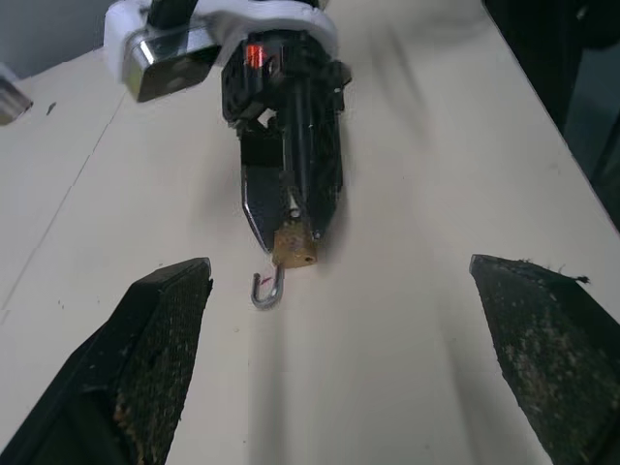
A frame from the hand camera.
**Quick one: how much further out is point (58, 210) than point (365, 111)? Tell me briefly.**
About 72 mm.

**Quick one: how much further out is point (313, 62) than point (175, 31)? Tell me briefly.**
About 26 mm.

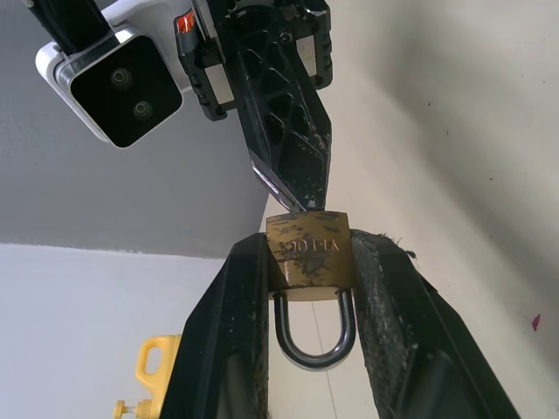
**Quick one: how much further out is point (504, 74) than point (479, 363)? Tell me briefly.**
About 94 mm.

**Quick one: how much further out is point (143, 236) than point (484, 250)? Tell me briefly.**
About 651 mm.

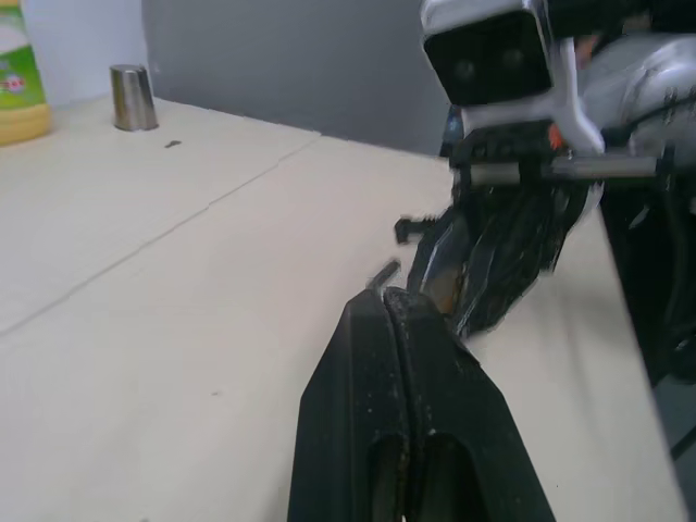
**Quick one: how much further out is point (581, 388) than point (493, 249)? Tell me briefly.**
About 118 mm.

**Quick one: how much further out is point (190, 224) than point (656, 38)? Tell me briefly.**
About 156 mm.

